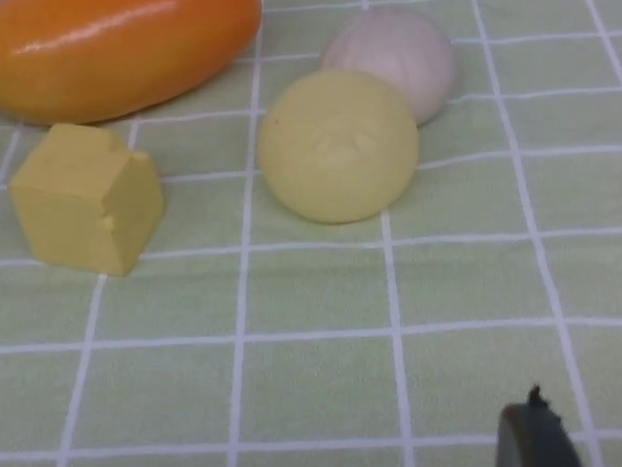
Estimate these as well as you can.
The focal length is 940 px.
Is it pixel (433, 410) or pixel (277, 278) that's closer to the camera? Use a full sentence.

Pixel (433, 410) and pixel (277, 278) differ in depth, and the closer of them is pixel (433, 410).

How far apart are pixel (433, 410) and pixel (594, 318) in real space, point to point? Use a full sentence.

The vector from pixel (433, 410) to pixel (594, 318) has a length of 2.4 in.

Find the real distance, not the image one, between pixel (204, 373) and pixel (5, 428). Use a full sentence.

The Euclidean distance from pixel (204, 373) to pixel (5, 428) measures 2.4 in.

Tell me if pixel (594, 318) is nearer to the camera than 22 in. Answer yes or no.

Yes

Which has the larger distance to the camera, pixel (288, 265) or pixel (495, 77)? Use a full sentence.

Between pixel (495, 77) and pixel (288, 265), the one that lies farther from the camera is pixel (495, 77).

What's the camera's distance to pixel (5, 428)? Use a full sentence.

In this image, the depth of pixel (5, 428) is roughly 10.8 in.

